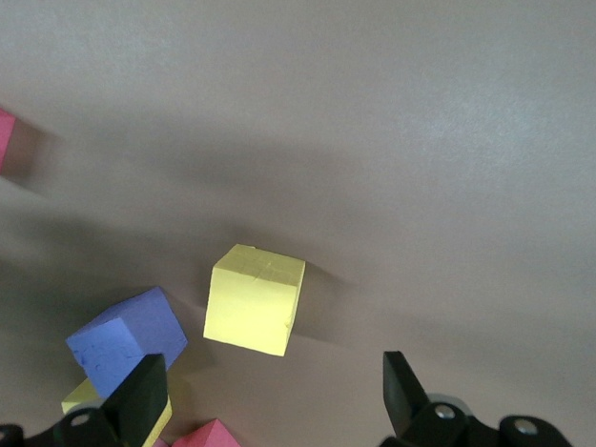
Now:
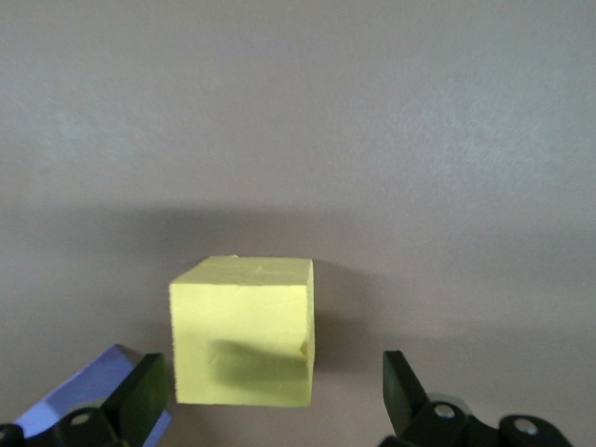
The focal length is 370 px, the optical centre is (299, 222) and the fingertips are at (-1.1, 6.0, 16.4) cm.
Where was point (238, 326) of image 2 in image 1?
[249, 301]
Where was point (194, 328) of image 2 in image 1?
[222, 296]
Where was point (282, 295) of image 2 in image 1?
[281, 289]
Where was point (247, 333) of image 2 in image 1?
[254, 307]
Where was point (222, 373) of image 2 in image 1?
[233, 326]
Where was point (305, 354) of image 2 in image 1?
[287, 326]
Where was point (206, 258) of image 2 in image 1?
[235, 245]
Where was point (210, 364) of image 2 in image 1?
[226, 320]
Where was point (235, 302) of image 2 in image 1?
[250, 287]
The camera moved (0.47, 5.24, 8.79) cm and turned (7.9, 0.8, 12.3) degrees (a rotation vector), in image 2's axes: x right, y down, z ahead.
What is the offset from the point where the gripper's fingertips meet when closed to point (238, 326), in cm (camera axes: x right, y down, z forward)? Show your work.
Same point in image 1: (249, 301)
Lens distortion: small
Corrected for the turn = (249, 301) rotated by (-7.9, -0.8, -12.3) degrees = (266, 366)
Shift in y = 366 - 326 = 40 px
Pixels from centre = 366 - 222 = 144 px
Depth = (focal length * move down - pixels from centre * move ahead) / shift = (370 * 5.24 - 144 * 8.79) / 40 = (1938.8 - 1265.76) / 40 = 673.04 / 40 = 16.8 cm
Right of the camera = (x - centre x) * depth / focal length = (238 - 299) * 16.8 / 370 = -2.8 cm
Down from the camera = (y - centre y) * depth / focal length = (326 - 222) * 16.8 / 370 = 4.7 cm
From the fingertips = (right, down, depth) - fingertips = (-2.8, 4.7, 16.8) - (-1.1, 6.0, 16.4) = (-1.7, -1.3, 0.4) cm
Between the fingers? maybe
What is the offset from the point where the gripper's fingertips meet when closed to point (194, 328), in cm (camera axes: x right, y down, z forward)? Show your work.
Same point in image 1: (222, 296)
Lens distortion: small
Corrected for the turn = (222, 296) rotated by (-7.9, -0.8, -12.3) degrees = (237, 367)
Shift in x = 237 - 194 = 43 px
Pixels from centre = 237 - 299 = -62 px
Depth = (focal length * move right - pixels from centre * move ahead) / shift = (370 * 0.47 - (-62) * 8.79) / 43 = (173.9 - (-544.98)) / 43 = 718.88 / 43 = 16.7 cm
Right of the camera = (x - centre x) * depth / focal length = (194 - 299) * 16.7 / 370 = -4.7 cm
Down from the camera = (y - centre y) * depth / focal length = (328 - 222) * 16.7 / 370 = 4.8 cm
From the fingertips = (right, down, depth) - fingertips = (-4.7, 4.8, 16.7) - (-1.1, 6.0, 16.4) = (-3.6, -1.2, 0.3) cm
Between the fingers? maybe
